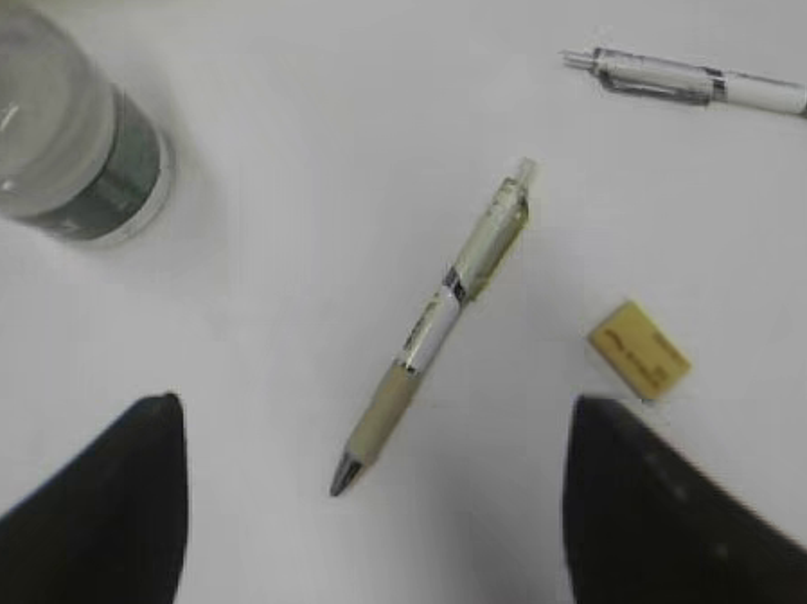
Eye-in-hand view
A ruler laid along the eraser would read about 3.3 centimetres.
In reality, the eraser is 2.3 centimetres wide.
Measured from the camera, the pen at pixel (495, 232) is 34.4 centimetres away.
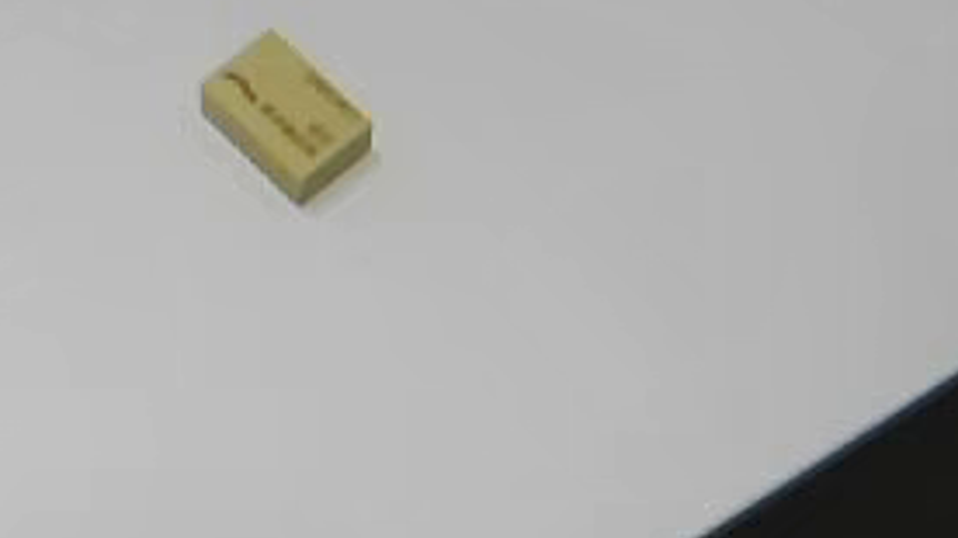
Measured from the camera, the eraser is 35.2 centimetres away.
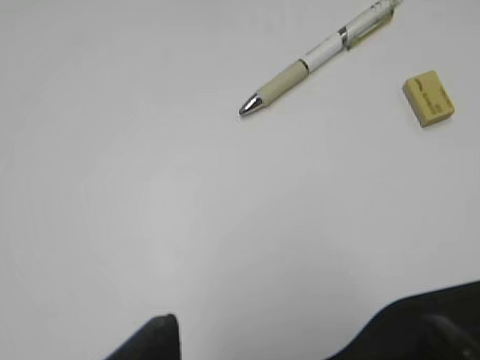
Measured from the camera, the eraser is 34.0 centimetres away.
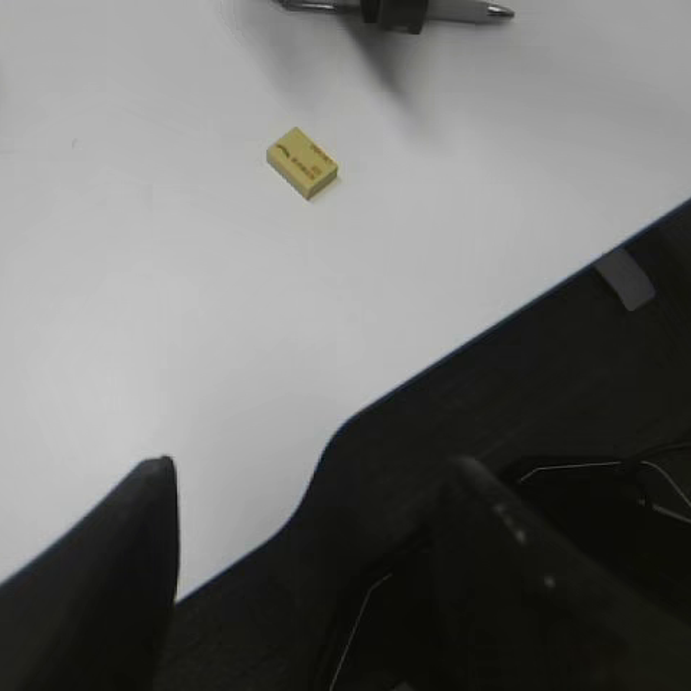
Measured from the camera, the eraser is 35.2 centimetres away.
